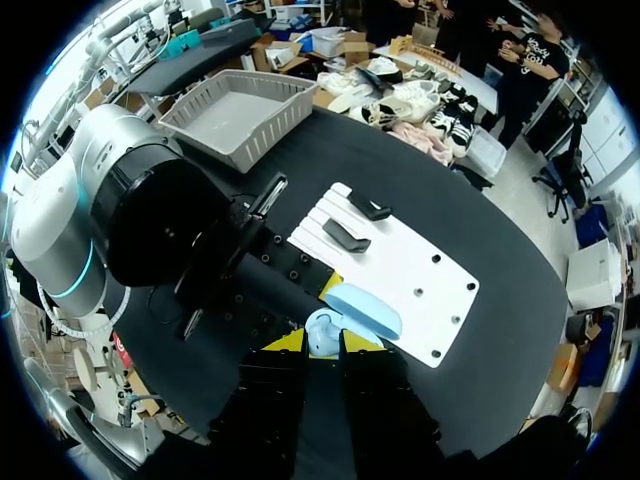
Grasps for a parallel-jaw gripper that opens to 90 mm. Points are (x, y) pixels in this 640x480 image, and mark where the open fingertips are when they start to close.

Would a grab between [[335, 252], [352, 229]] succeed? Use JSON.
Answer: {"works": true}

